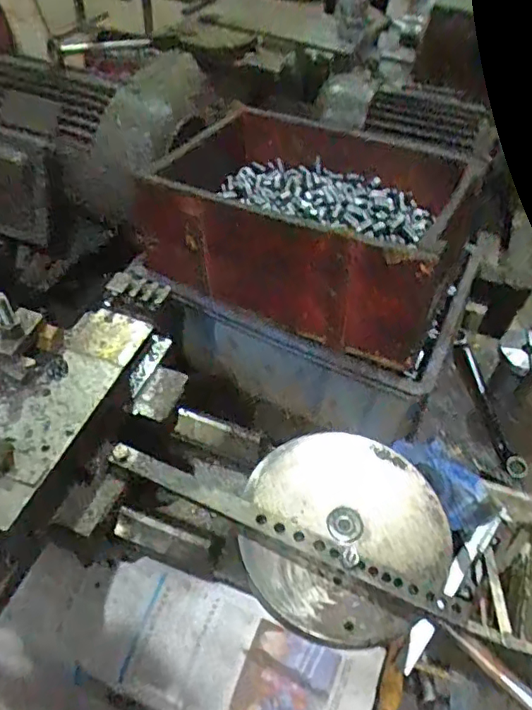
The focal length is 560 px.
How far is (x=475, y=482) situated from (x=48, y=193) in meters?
0.623

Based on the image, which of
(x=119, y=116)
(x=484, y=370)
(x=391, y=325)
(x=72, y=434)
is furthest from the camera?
(x=484, y=370)

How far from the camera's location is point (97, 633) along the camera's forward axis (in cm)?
55.0

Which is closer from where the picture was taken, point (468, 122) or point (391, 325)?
point (391, 325)

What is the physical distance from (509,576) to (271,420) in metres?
0.334

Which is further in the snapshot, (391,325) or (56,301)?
(56,301)

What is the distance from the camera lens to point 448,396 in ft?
2.662

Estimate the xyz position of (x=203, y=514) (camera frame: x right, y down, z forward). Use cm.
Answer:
(-6.1, 15.6, 55.0)

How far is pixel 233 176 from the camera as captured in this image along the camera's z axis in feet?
2.538

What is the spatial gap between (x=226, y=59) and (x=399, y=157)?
33.13 inches

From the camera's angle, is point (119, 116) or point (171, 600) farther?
point (119, 116)

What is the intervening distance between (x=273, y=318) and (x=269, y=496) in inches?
8.62

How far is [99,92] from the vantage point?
0.687m

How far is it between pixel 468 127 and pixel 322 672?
78.1 centimetres

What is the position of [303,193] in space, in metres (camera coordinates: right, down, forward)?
(0.048, -0.208, 0.721)

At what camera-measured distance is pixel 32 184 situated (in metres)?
0.680

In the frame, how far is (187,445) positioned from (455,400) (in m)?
0.420

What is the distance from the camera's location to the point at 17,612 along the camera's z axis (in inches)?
22.10

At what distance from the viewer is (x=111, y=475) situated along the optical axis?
0.517 m

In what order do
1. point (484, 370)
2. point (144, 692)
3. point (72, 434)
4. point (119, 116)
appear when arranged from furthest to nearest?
point (484, 370), point (119, 116), point (144, 692), point (72, 434)

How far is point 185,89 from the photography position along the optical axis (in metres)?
1.812

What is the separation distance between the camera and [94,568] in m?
0.569

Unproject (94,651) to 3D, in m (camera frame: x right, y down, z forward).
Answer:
(-0.167, 0.288, 0.546)
